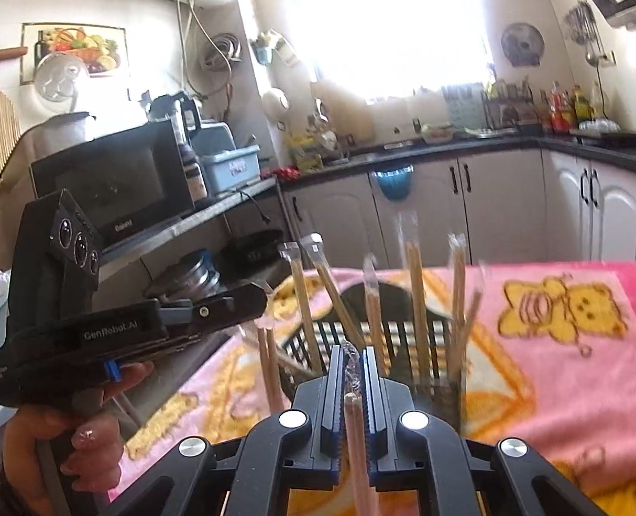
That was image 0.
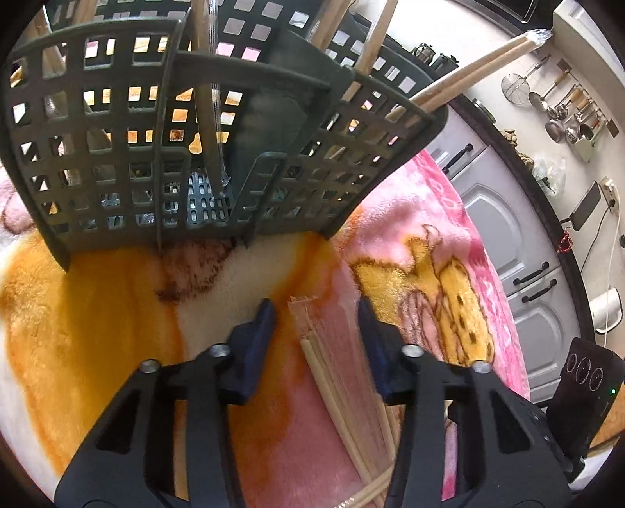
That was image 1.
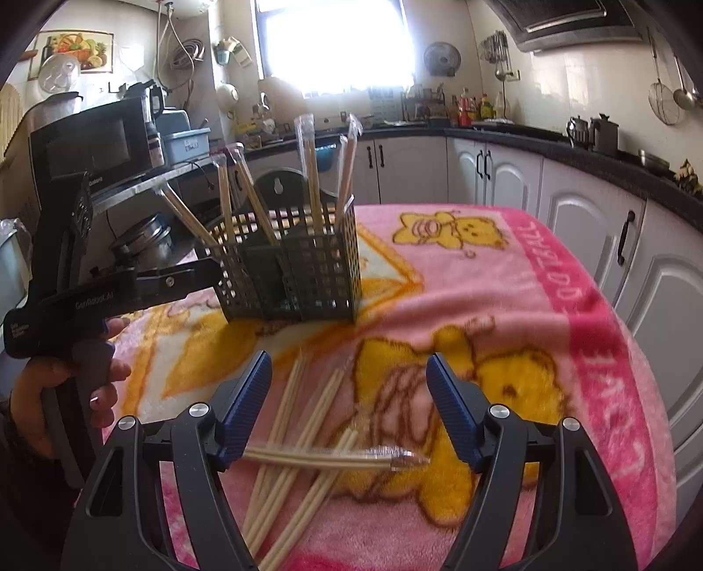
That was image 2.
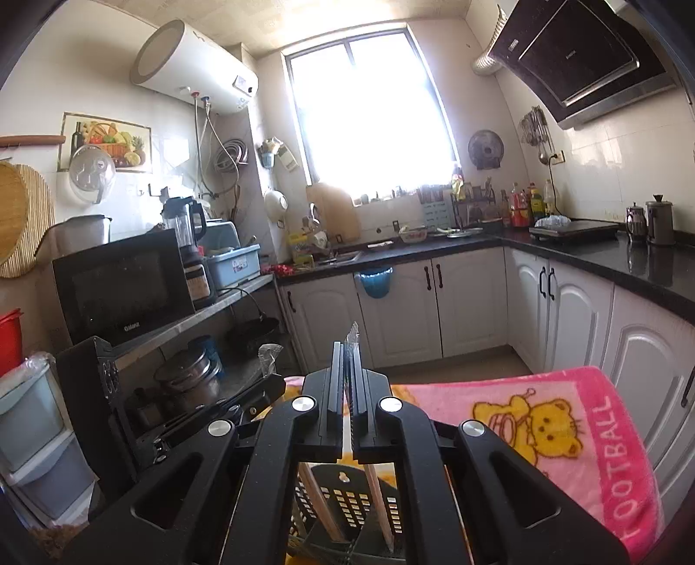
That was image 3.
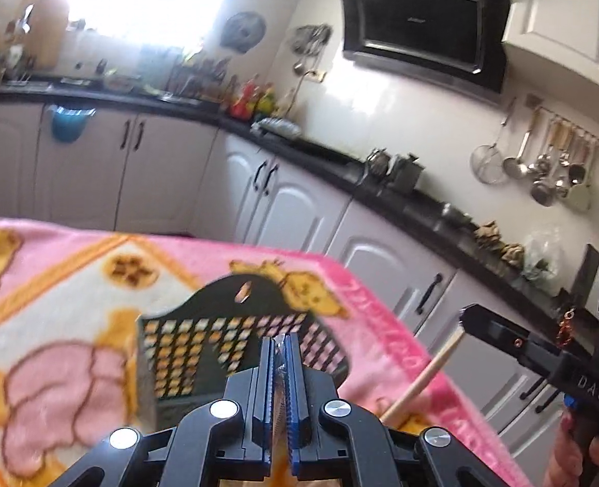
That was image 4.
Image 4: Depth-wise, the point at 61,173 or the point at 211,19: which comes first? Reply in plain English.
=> Going with the point at 61,173.
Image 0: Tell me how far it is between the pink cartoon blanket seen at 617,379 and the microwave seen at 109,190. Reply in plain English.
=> It comes to 95.6 centimetres.
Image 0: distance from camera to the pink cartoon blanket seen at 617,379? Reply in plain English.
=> Roughly 22.5 centimetres from the viewpoint.
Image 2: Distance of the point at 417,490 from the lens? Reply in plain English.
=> Approximately 14.0 centimetres.
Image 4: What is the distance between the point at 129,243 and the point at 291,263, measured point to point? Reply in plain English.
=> About 33.7 centimetres.
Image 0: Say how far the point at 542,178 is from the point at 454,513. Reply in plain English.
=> About 155.8 centimetres.
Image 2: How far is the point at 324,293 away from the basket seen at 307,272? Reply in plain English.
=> roughly 2.9 centimetres
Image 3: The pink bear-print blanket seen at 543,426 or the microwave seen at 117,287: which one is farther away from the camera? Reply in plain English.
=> The microwave, it's more distant.
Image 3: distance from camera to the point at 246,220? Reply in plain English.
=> That's 166.5 centimetres.
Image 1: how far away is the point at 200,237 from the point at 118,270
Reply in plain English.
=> About 4.8 centimetres, straight-line.
